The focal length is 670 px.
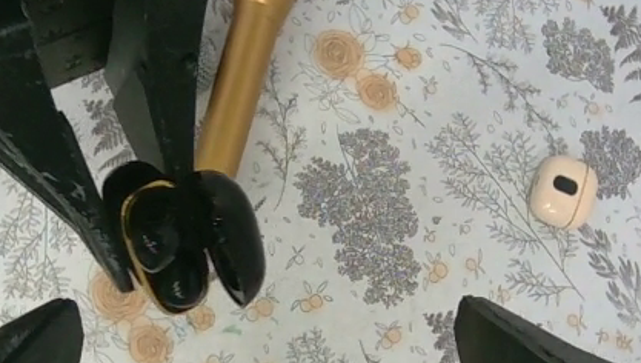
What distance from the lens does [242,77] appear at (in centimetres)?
46.1

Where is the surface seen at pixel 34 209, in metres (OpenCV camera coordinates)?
(-0.195, 0.019, 0.439)

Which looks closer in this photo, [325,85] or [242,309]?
[242,309]

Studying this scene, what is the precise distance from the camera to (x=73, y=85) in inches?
18.32

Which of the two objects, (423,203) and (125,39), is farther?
(423,203)

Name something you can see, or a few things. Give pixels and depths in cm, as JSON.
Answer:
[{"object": "gold microphone", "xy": [242, 54], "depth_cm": 46.4}, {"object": "case", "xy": [169, 239], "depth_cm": 20.0}]

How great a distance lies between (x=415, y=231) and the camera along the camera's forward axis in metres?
0.494

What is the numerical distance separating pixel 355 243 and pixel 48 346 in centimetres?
36.8

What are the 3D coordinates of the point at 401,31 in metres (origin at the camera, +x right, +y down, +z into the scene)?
(0.062, -0.115, 0.530)

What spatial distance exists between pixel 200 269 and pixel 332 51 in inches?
13.02

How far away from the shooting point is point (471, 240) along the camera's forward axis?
0.501 meters

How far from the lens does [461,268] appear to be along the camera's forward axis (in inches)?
19.46

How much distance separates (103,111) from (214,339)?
17.8 cm

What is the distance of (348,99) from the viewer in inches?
19.98

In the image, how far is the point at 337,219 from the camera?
0.483m

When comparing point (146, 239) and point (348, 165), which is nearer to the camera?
point (146, 239)

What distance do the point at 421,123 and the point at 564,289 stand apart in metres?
0.164

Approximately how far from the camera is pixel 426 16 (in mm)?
538
